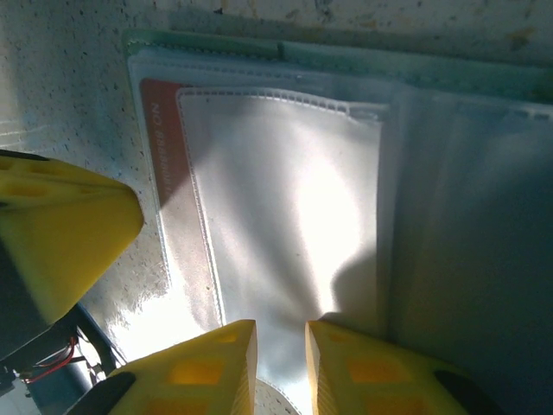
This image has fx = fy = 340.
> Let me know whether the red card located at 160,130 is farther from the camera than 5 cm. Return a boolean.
true
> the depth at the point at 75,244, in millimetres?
92 mm
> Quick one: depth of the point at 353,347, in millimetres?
73 mm
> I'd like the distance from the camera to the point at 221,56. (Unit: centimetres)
8.1 cm
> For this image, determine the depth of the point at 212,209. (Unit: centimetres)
10.3 cm
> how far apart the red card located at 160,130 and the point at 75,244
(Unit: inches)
1.7 in
